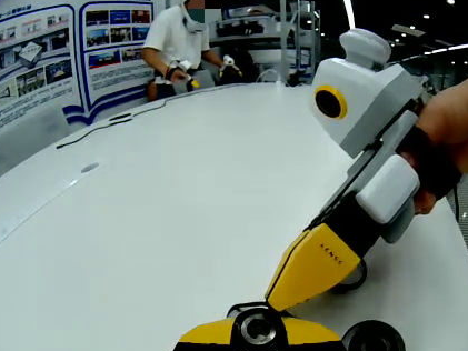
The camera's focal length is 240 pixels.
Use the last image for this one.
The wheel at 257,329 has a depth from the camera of 11.1 centimeters.
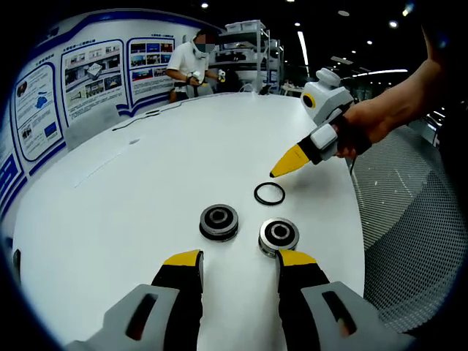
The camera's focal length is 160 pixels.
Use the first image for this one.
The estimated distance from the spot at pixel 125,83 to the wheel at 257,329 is 263.6 centimeters.
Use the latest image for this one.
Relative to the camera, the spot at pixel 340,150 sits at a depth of 19.6 centimeters.
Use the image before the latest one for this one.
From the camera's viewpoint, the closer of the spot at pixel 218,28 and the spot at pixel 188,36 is the spot at pixel 188,36.
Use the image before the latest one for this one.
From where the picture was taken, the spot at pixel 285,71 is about 218.9 centimeters away.
